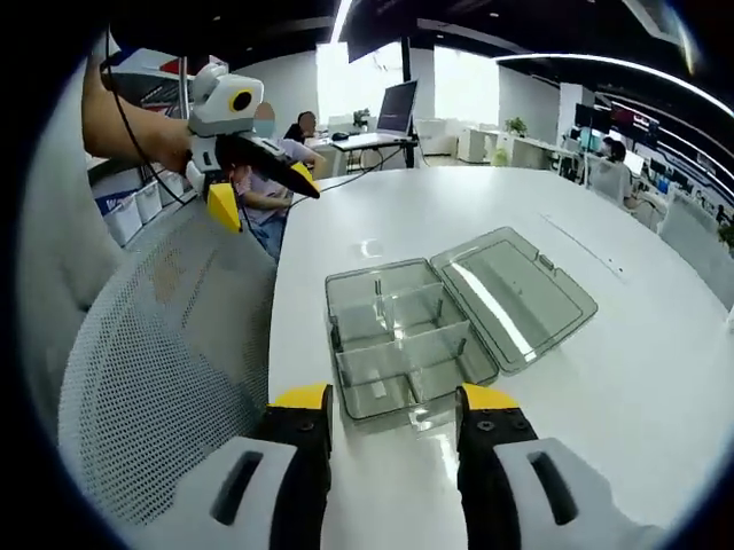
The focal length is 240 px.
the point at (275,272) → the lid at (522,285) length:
13.9 inches.
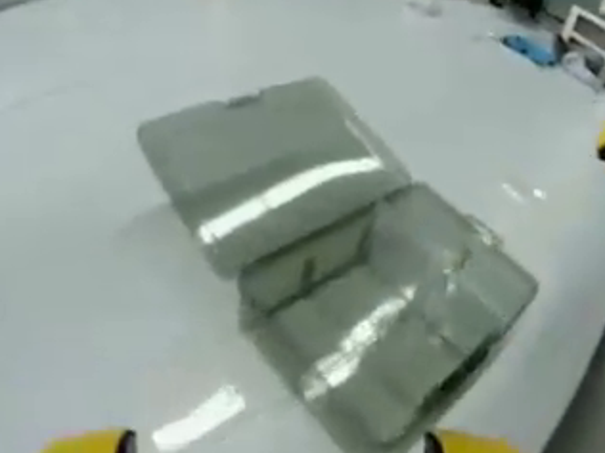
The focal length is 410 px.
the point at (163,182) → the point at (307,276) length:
4.2 inches.
